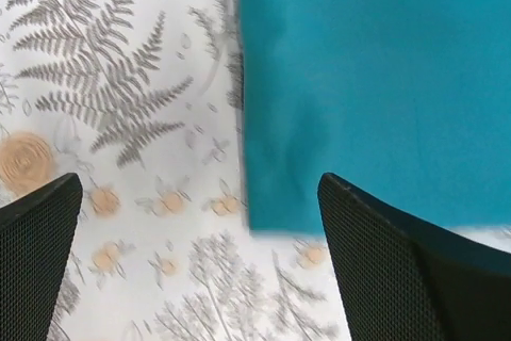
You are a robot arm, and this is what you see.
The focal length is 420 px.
The off-center distance of the cloth seen at 392,41 from the gripper centerline is 0.109m right.
Moving straight along its axis, the tool tip reaches the level of the cloth seen at 392,41 after 0.110m.
